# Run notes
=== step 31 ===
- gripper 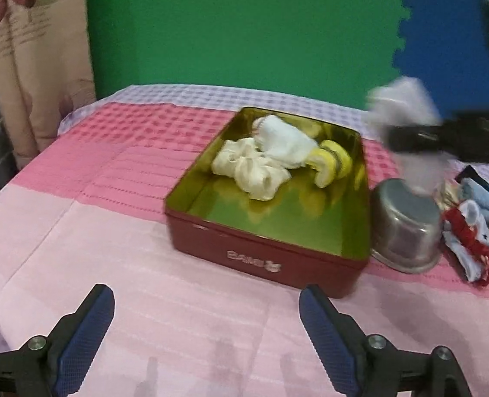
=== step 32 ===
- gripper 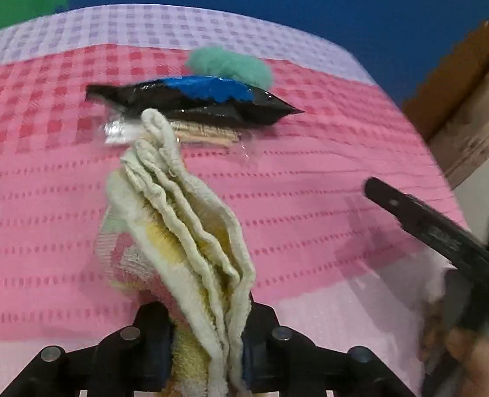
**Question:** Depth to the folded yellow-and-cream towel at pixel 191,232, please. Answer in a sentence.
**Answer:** The depth of the folded yellow-and-cream towel at pixel 191,232 is 8.9 cm.

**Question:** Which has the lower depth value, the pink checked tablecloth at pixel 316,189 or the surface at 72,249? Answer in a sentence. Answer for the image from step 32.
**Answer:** From the camera's viewpoint, the closer of the pink checked tablecloth at pixel 316,189 and the surface at 72,249 is the surface at 72,249.

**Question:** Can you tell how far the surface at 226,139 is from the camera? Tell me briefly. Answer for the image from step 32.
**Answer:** The surface at 226,139 sits 19.6 cm from the camera.

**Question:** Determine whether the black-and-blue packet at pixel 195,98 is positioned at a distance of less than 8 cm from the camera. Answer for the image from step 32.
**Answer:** nope

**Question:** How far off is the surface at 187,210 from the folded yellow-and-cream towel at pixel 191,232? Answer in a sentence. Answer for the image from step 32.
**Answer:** A string stretched from the folded yellow-and-cream towel at pixel 191,232 to the surface at 187,210 would measure 0.8 cm.

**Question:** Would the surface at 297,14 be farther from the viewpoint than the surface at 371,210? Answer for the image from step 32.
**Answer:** yep

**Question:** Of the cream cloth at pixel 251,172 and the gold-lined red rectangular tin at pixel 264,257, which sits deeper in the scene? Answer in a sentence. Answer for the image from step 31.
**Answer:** As for the cream cloth at pixel 251,172 and the gold-lined red rectangular tin at pixel 264,257, the farther away is the cream cloth.

